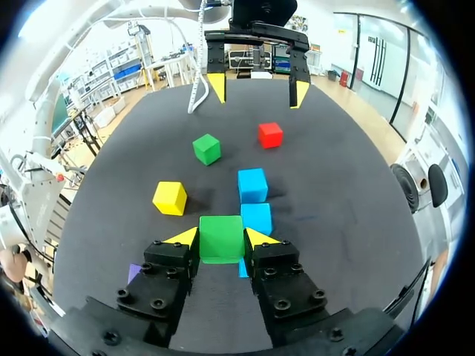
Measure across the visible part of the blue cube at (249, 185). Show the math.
True span ≈ 3.2 cm
Edge pixels: (238, 187), (266, 184)
Span in the image = √((266 − 238)² + (187 − 184)²) = 28 px
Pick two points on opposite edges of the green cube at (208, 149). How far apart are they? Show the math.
True span ≈ 4.2 cm
Edge pixels: (201, 137), (215, 161)
Span in the image = √((215 − 201)² + (161 − 137)²) = 28 px
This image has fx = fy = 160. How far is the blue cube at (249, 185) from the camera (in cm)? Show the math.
Depth = focal length × true span / span in the image = 160 × 3.2 / 28 = 18.3 cm
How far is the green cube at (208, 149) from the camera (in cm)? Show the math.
Depth = focal length × true span / span in the image = 160 × 4.2 / 28 = 24.0 cm
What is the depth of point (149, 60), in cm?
293.7
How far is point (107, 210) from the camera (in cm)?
19.0
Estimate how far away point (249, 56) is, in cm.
275.6
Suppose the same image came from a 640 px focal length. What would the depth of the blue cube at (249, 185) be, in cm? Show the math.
Depth = focal length × true span / span in the image = 640 × 3.2 / 28 = 73.1 cm
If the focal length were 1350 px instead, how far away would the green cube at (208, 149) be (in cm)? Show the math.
Depth = focal length × true span / span in the image = 1350 × 4.2 / 28 = 202.5 cm
